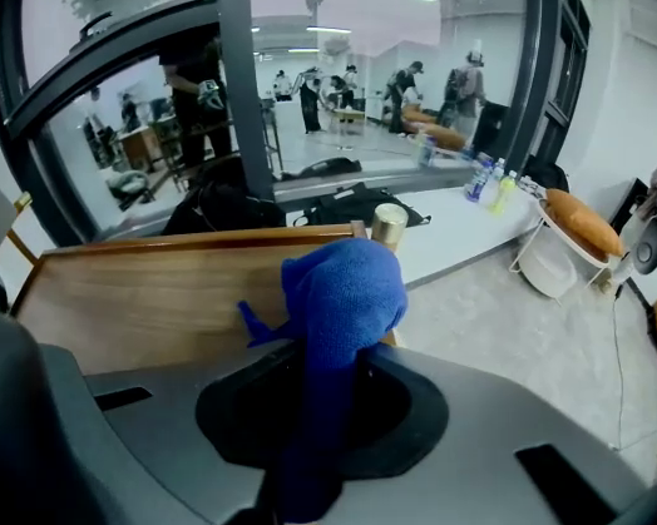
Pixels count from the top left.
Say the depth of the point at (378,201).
About 62.9 centimeters

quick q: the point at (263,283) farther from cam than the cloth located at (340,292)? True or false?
True

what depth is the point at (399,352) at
About 7.8 centimeters

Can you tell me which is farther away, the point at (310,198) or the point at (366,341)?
The point at (310,198)

